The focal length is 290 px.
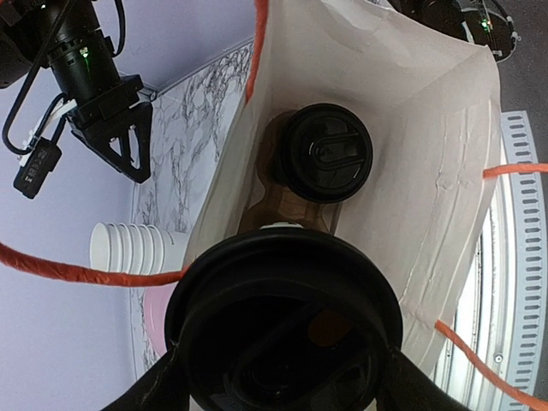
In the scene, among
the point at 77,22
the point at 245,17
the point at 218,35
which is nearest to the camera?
the point at 77,22

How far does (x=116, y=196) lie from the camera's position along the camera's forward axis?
2.299 ft

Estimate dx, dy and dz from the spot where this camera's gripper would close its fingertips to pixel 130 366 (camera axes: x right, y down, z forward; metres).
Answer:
(-0.422, 0.384, 0.571)

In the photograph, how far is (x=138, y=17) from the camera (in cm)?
48.4

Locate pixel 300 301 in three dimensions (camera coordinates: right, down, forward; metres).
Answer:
(0.006, 0.026, 0.081)

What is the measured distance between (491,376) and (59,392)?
879mm

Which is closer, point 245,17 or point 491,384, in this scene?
point 491,384

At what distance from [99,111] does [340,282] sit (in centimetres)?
22.9

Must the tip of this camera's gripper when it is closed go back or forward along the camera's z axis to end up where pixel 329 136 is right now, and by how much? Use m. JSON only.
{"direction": "forward", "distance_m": 0.101}

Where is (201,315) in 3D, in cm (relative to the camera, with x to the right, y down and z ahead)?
(-2.2, 3.0, 7.7)

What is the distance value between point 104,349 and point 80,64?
2.358 ft

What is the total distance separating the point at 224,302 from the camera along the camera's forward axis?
0.08 m

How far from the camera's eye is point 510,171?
0.818ft

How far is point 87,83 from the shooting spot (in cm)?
19.3

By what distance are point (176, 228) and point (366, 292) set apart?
53.9 centimetres

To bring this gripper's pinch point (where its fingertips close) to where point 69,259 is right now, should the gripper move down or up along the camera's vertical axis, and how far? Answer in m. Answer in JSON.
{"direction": "down", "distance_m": 0.064}

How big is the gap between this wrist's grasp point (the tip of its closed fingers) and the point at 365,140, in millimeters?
158

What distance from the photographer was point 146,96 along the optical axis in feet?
2.54

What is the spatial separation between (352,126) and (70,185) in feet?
2.29

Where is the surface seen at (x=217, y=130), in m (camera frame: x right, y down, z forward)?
(-0.119, -0.154, 0.530)

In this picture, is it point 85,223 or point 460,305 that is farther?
point 85,223

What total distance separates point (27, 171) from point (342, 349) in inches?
10.50

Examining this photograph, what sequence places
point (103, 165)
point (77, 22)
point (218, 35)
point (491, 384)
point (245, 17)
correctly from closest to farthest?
point (77, 22), point (491, 384), point (245, 17), point (218, 35), point (103, 165)

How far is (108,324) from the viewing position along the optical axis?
63.8 centimetres

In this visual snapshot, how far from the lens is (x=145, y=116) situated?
0.767 ft

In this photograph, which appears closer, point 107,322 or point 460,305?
point 460,305

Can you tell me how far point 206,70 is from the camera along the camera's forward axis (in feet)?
1.92
